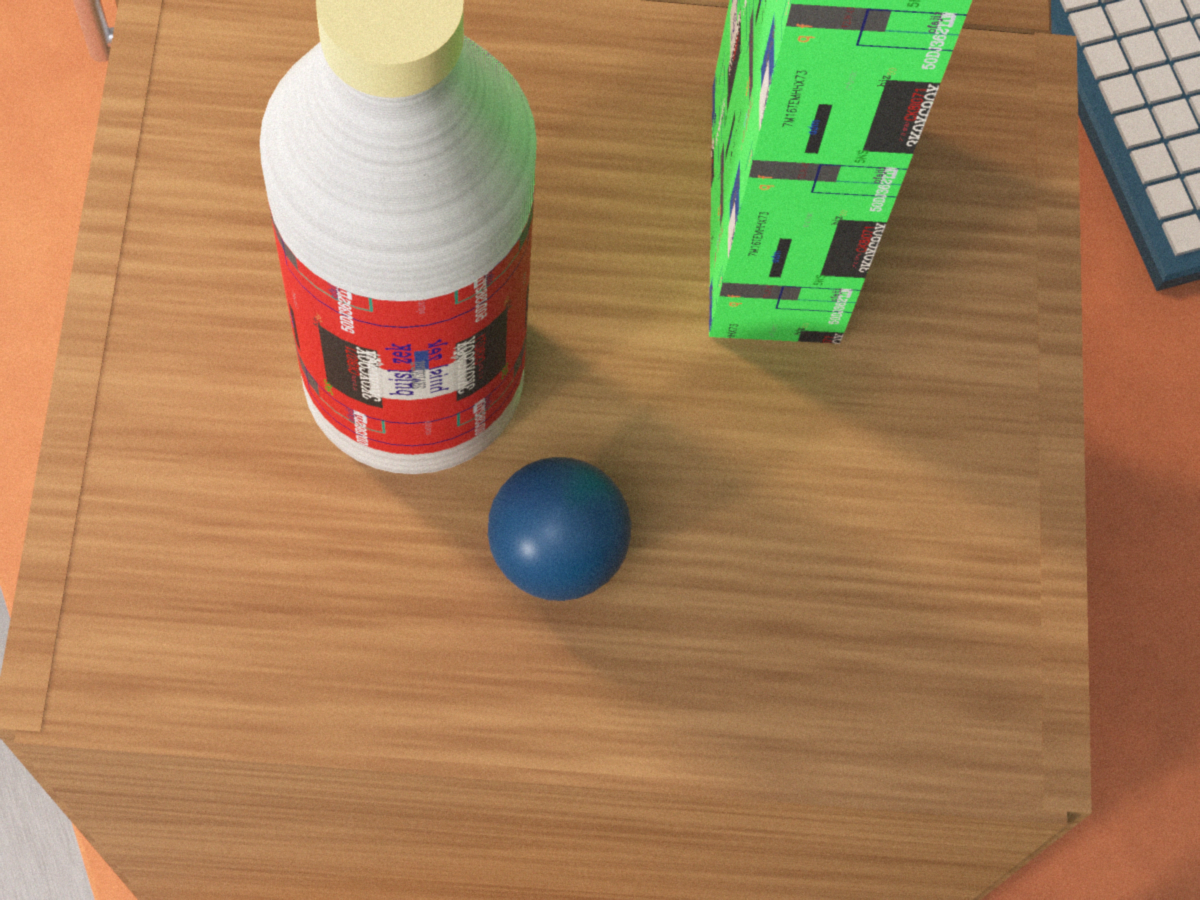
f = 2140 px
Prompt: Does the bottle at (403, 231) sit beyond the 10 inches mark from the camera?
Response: yes

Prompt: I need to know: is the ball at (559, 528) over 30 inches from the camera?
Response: no

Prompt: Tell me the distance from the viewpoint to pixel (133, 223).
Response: 24.5 inches

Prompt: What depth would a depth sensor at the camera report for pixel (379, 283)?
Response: 19.2 inches

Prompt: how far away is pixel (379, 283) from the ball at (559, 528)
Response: 3.9 inches

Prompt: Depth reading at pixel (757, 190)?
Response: 21.1 inches

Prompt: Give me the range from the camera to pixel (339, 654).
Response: 22.8 inches

